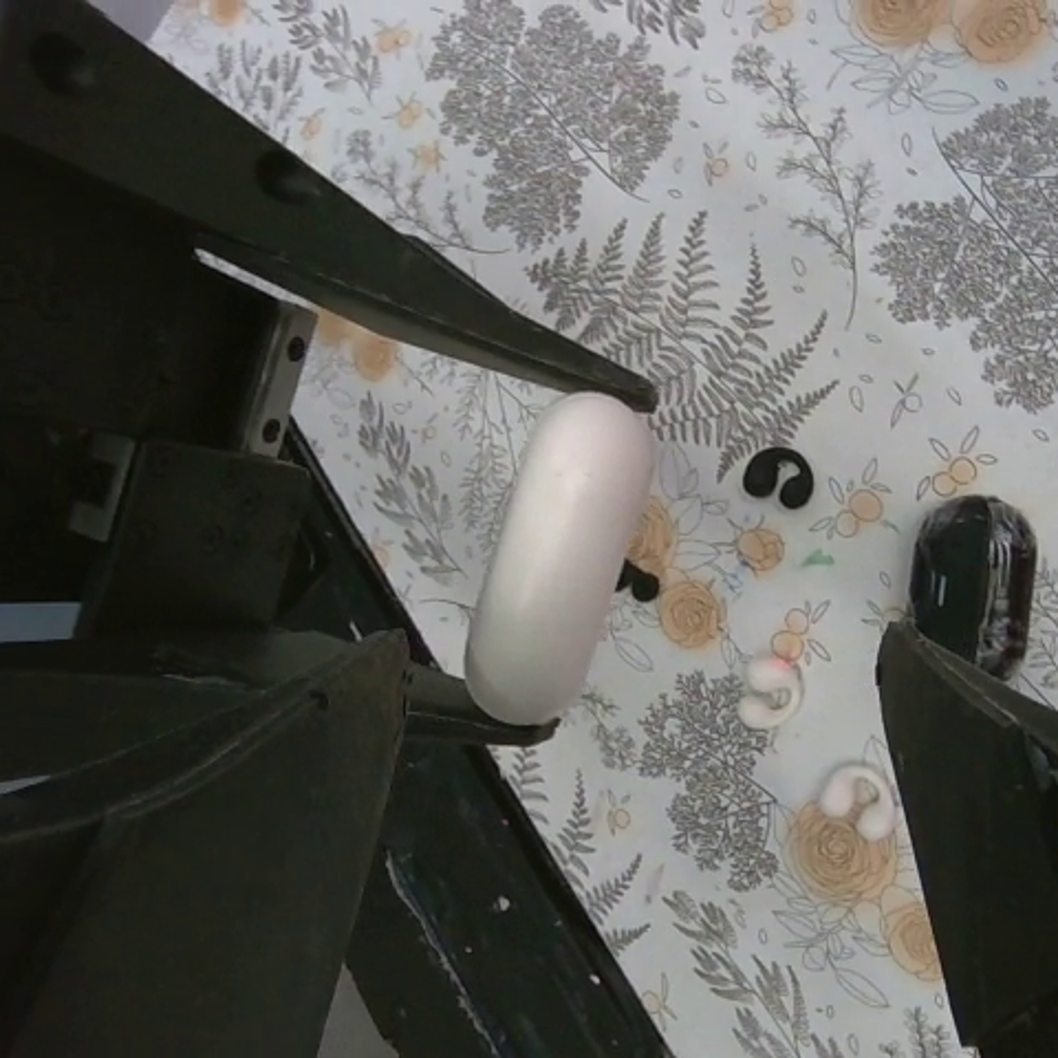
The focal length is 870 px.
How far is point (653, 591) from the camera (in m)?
0.354
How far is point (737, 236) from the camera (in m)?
0.356
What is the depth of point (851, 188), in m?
0.336
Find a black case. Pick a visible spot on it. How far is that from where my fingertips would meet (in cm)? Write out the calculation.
Where the fingertips would meet: at (642, 650), depth: about 14.9 cm
Black case: at (977, 578), depth: about 28.3 cm
Ahead = object depth - fingertip depth = 28.3 - 14.9 = 13.4 cm
Right of the fingertips: about 10.8 cm
Down from the fingertips: about -0.6 cm
Straight-line distance = sqrt(ahead^2 + right^2 + down^2) = sqrt(13.4^2 + 10.8^2 + (-0.6)^2) = 17.2 cm
